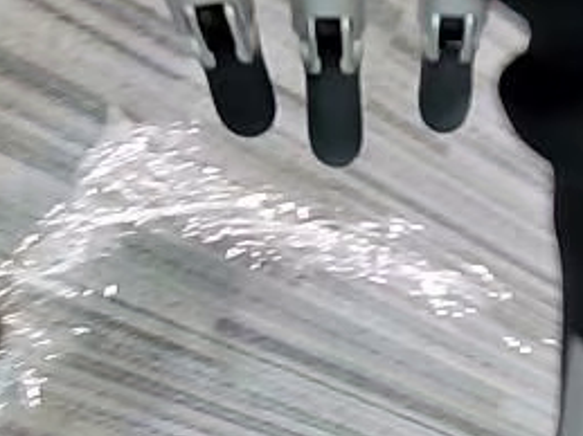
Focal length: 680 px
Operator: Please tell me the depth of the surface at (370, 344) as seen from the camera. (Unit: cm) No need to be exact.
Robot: Roughly 61 cm from the viewpoint.
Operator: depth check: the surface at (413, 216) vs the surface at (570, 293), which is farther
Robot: It would be the surface at (413, 216).
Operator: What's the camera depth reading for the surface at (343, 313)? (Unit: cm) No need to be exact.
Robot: Somewhere near 61 cm.
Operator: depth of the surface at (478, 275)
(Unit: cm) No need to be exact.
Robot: 65 cm, roughly.
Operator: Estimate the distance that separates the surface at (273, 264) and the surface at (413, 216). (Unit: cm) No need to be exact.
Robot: I get 14 cm.
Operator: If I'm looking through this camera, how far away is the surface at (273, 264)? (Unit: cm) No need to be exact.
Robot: Depth: 59 cm.
